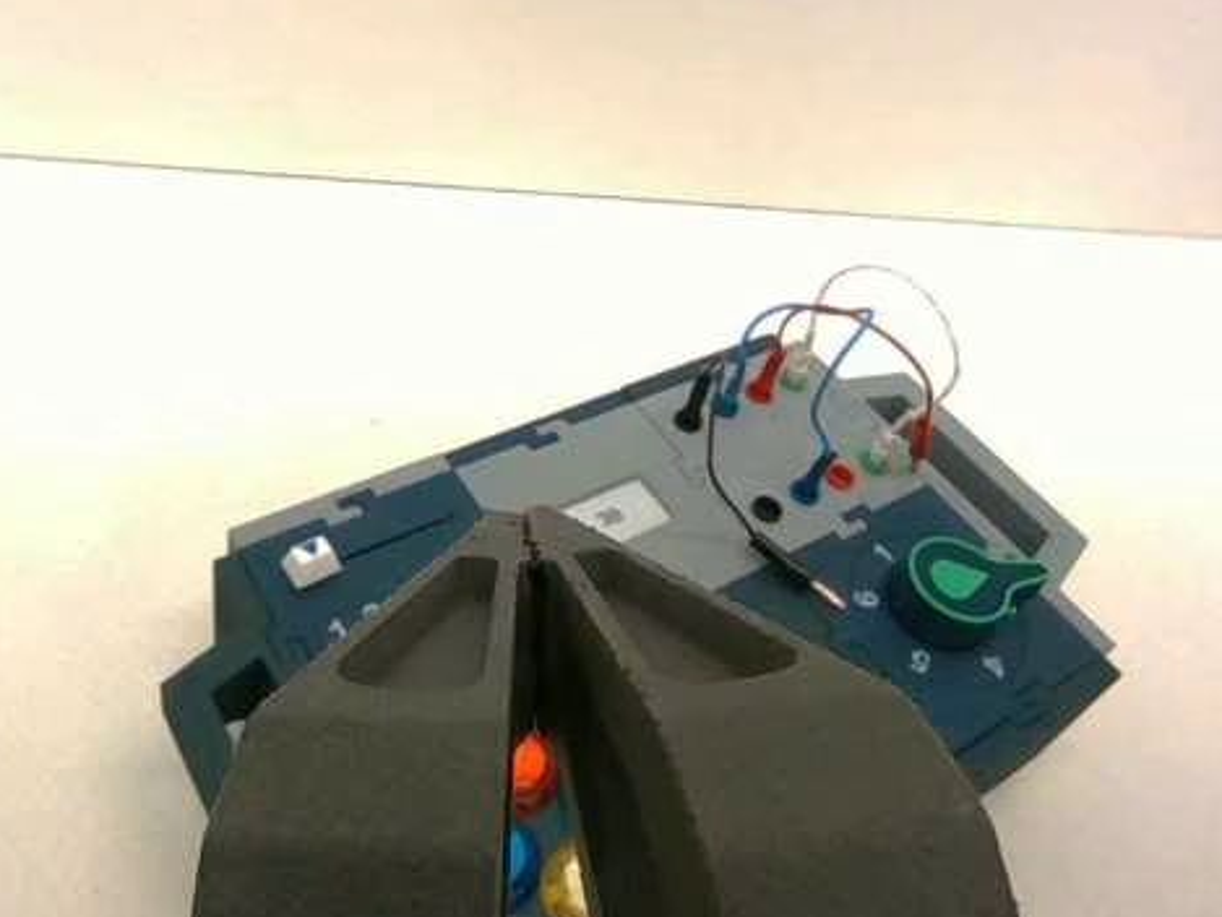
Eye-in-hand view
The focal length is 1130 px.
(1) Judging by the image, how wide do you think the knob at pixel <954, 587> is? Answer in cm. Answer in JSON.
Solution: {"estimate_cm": 4.9}
